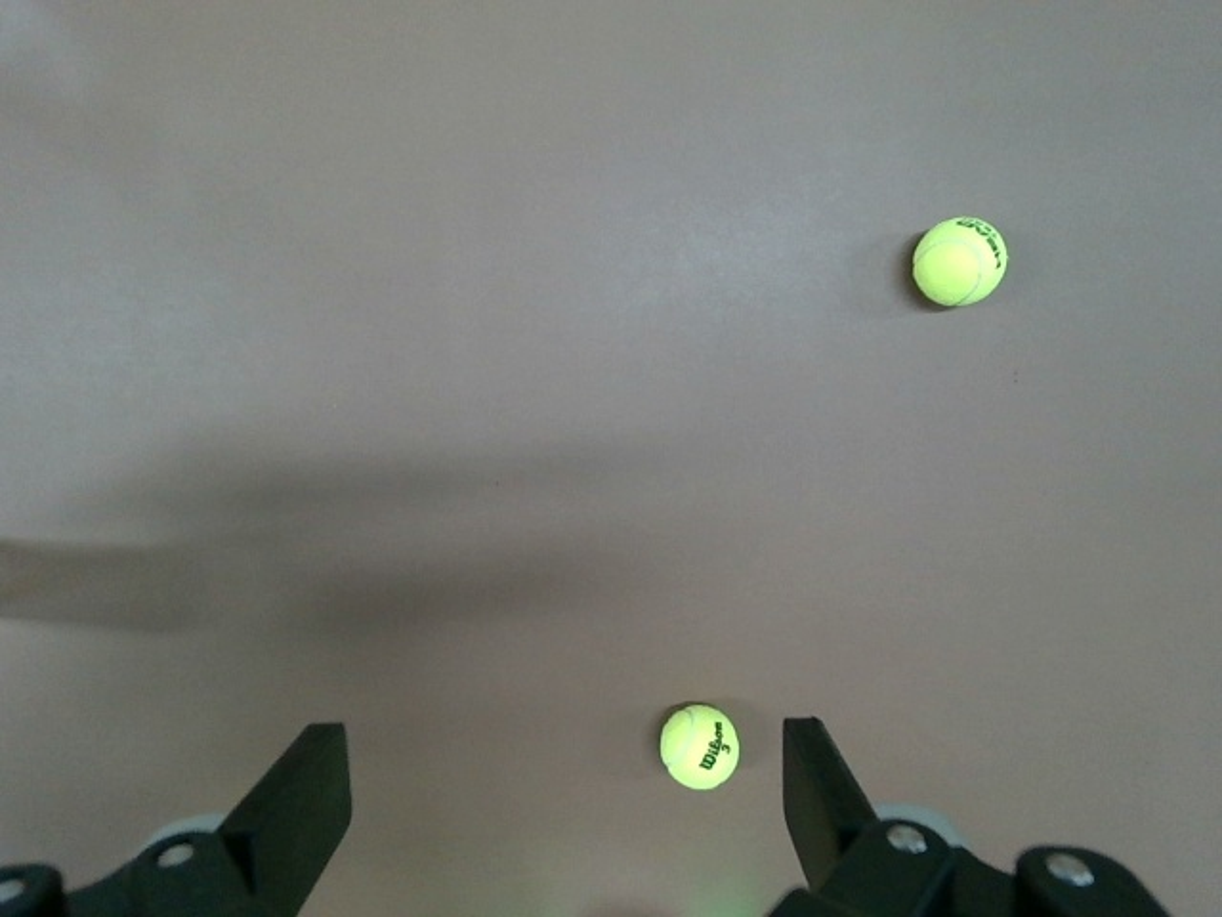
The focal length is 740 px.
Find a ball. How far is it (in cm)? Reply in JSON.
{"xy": [961, 256], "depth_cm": 54.8}
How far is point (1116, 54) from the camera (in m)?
0.571
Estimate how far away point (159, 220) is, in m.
0.609
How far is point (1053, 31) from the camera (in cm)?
57.0
